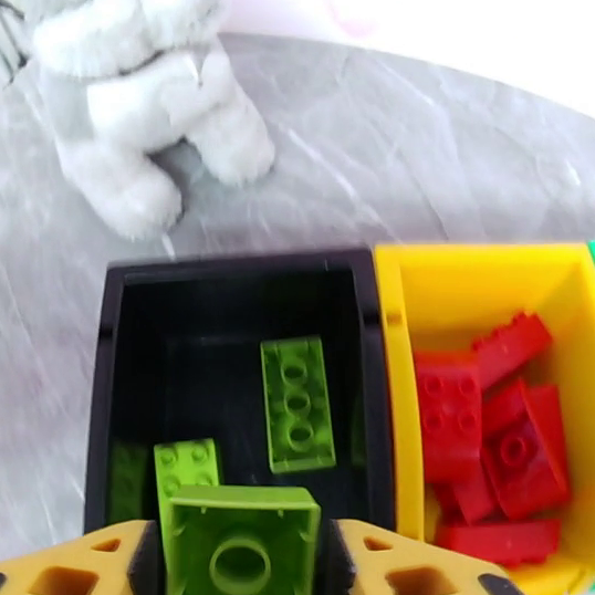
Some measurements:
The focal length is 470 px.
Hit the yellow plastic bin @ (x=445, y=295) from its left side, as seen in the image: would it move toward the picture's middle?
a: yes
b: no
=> b
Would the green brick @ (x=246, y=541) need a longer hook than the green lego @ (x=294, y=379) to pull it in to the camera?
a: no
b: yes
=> a
